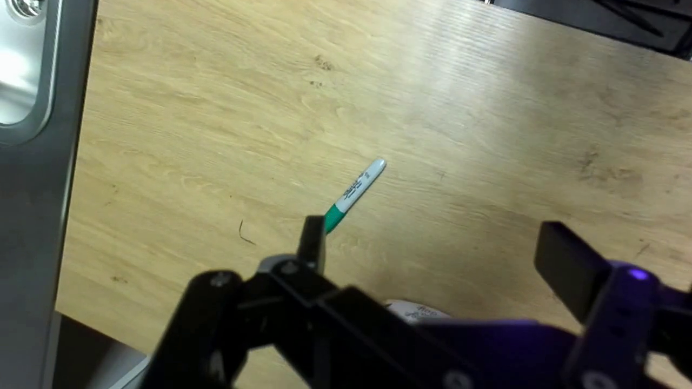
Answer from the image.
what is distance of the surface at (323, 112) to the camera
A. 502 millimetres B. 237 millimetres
A
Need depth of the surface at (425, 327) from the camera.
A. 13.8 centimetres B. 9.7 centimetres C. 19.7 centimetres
B
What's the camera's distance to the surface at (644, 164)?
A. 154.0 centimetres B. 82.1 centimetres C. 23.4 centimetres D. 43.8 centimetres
D
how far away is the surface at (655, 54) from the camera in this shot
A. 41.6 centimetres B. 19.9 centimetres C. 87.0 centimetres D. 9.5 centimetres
A
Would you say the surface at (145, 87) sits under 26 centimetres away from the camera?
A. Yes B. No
B
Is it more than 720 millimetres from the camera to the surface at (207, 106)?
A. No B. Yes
A
